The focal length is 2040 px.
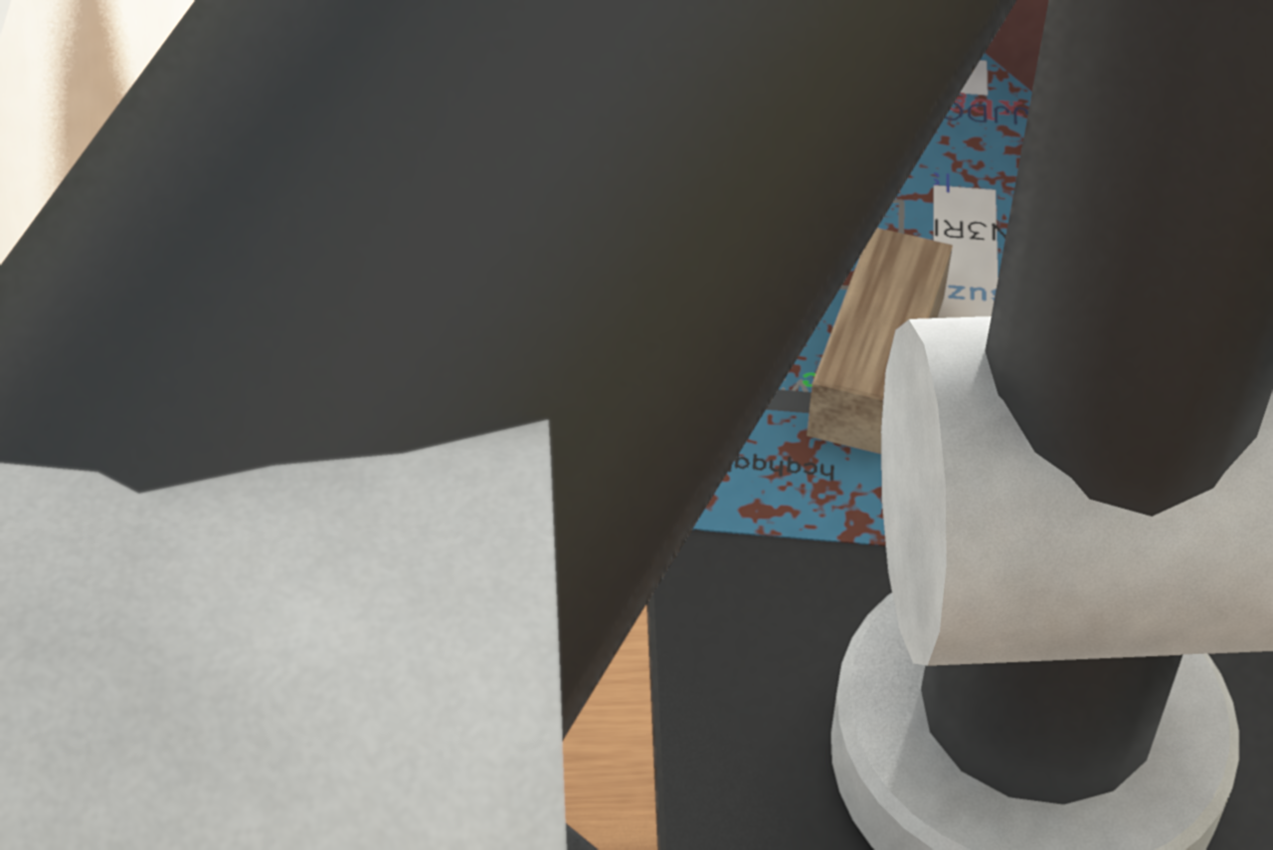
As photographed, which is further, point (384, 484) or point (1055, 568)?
point (1055, 568)

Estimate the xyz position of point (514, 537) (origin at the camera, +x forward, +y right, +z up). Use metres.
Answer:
(0.185, -0.011, -0.010)

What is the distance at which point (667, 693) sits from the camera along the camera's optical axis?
756 millimetres

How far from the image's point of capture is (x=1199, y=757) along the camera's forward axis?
69.7cm

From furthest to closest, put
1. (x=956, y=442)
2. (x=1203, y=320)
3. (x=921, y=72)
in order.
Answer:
(x=956, y=442) > (x=1203, y=320) > (x=921, y=72)

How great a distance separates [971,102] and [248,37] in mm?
823

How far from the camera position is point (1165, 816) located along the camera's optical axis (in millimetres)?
681

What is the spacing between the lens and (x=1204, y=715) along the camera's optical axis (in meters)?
0.709

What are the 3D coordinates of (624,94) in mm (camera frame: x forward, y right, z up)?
(203, -1, 33)

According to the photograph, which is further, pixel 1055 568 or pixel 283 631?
pixel 1055 568

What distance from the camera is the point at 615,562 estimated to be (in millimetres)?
213

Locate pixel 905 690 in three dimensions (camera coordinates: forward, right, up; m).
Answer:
(0.715, 0.094, -0.093)

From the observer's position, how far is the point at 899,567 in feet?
2.132

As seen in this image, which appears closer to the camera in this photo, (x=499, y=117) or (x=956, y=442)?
(x=499, y=117)

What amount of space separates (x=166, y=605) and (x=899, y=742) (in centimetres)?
54.5

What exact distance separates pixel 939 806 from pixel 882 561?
0.139 m

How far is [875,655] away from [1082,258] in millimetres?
240

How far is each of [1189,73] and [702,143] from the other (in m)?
0.294

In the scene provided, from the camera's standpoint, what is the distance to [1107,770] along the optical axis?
67.6 cm

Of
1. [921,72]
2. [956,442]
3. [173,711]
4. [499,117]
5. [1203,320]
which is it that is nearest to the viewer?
[173,711]

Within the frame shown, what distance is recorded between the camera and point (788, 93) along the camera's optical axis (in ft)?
0.698

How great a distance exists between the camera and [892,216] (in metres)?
0.939

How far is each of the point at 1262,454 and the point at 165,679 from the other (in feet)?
1.504
